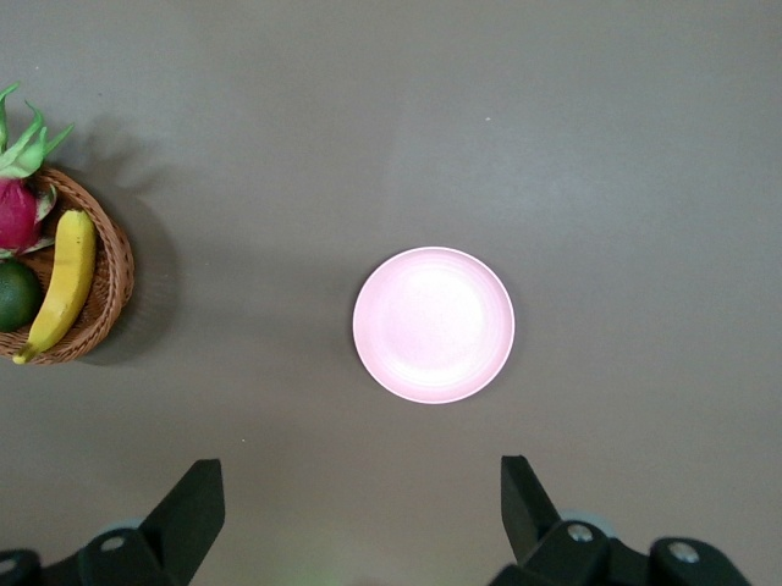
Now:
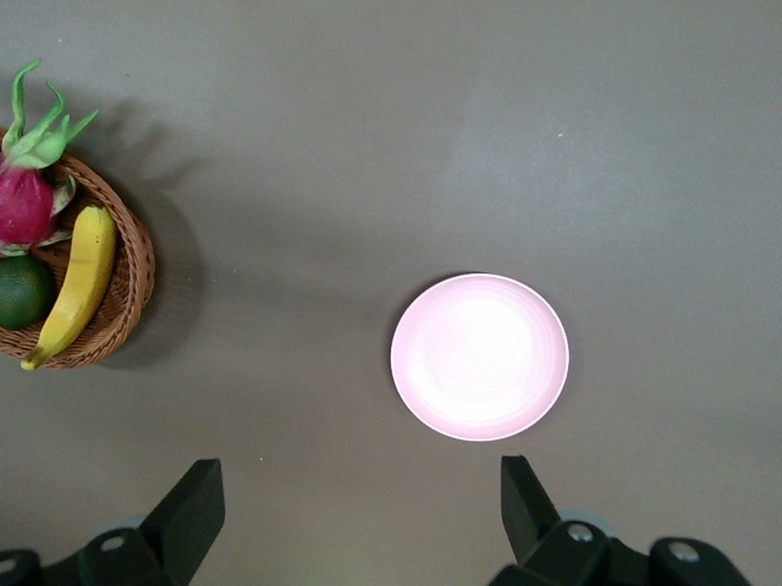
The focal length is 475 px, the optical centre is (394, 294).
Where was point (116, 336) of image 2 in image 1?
[100, 329]
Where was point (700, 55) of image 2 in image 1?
[601, 41]
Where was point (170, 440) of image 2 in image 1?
[157, 429]
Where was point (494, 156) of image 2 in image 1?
[431, 142]
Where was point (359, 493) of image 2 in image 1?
[337, 465]
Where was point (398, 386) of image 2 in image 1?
[363, 359]
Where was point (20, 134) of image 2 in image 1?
[4, 149]
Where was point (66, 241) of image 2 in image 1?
[50, 246]
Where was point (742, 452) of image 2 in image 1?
[681, 394]
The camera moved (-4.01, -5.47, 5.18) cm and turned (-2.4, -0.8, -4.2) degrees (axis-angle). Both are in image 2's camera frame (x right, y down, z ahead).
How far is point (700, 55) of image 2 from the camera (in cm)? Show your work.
In image 1: (601, 41)
Lens distortion: small
Without the rotation = (601, 41) rotated by (2.4, 0.8, 4.2) degrees = (633, 30)
Shift in x = 633 - 700 = -67 px
Pixels from centre = 633 - 394 = 239 px
Depth = (focal length * move right - pixels from centre * move ahead) / shift = (475 * (-4.01) - 239 * 5.18) / (-67) = (-1904.75 - 1238.02) / (-67) = -3142.77 / (-67) = 46.9 cm
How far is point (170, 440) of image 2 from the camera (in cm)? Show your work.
In image 1: (157, 429)
Lens distortion: small
Without the rotation = (157, 429) rotated by (2.4, 0.8, 4.2) degrees = (159, 390)
Shift in y = 390 - 440 = -50 px
Pixels from centre = 390 - 294 = 96 px
Depth = (focal length * move down - pixels from centre * move ahead) / shift = (475 * (-5.47) - 96 * 5.18) / (-50) = (-2598.25 - 497.28) / (-50) = -3095.53 / (-50) = 61.9 cm
